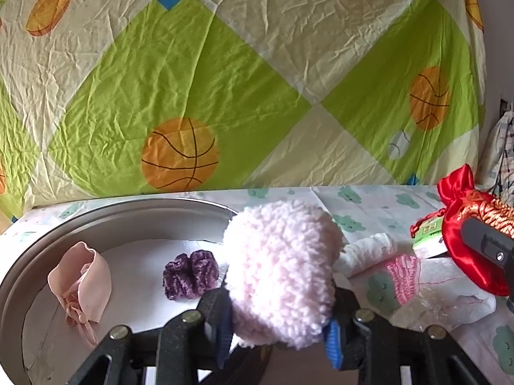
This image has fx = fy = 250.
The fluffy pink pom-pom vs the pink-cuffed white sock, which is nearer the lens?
The fluffy pink pom-pom.
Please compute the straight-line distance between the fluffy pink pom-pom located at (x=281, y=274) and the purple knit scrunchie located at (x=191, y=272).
152mm.
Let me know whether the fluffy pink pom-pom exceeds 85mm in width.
No.
